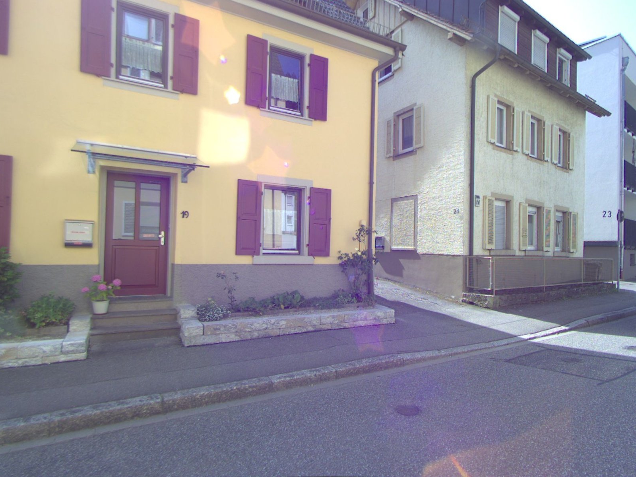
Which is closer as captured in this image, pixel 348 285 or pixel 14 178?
pixel 14 178

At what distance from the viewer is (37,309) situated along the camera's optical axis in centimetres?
554

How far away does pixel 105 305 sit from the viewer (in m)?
6.42

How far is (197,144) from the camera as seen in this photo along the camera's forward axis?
708 centimetres

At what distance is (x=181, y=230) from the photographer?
6.99m

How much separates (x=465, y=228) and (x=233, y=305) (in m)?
6.61

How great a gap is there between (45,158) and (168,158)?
175 centimetres

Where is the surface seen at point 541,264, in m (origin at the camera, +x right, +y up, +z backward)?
(6.50, -0.71, -11.13)

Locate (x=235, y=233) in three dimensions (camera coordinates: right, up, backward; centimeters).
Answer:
(-155, 10, -743)

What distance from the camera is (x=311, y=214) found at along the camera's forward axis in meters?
8.15

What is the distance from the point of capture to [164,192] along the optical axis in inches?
287

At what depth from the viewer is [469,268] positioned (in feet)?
33.8

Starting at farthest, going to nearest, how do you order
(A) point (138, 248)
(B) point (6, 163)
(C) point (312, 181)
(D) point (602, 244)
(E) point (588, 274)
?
(D) point (602, 244)
(E) point (588, 274)
(C) point (312, 181)
(A) point (138, 248)
(B) point (6, 163)

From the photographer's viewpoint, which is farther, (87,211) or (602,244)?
(602,244)

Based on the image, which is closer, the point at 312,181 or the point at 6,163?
the point at 6,163

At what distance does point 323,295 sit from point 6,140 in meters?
5.73

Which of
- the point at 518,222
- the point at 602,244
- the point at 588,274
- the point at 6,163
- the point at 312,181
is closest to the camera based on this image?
the point at 6,163

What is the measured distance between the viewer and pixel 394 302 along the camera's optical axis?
948cm

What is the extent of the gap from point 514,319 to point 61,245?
28.3 feet

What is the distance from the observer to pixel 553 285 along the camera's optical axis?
1165cm

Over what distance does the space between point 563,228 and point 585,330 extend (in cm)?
794

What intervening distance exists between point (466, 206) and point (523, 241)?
3.26 metres

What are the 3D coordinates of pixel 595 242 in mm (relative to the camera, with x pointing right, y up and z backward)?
(13786, -203, -18963)
